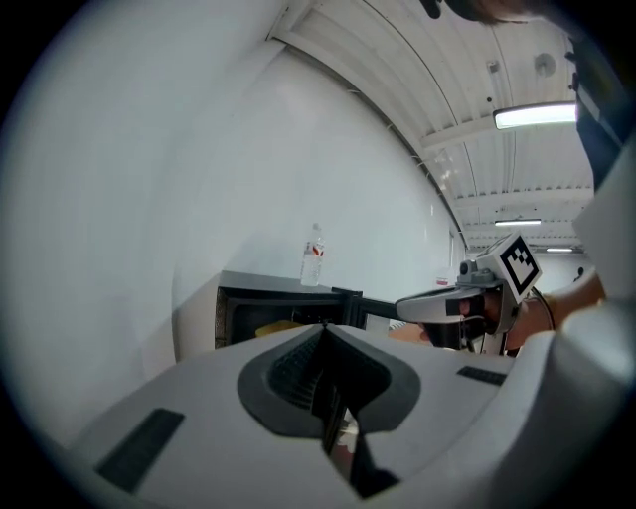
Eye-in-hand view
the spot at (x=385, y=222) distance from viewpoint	1.200 meters
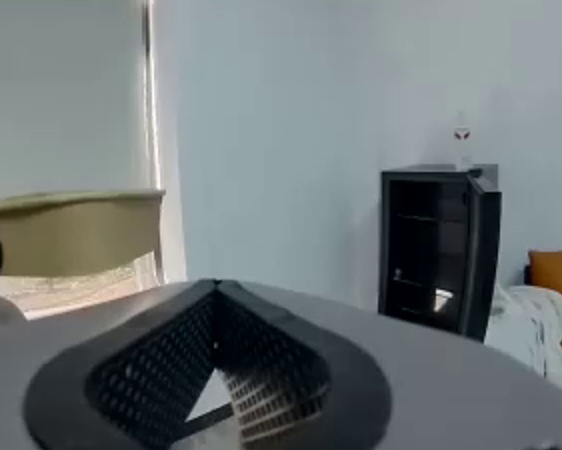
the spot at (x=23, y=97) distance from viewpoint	0.749 meters
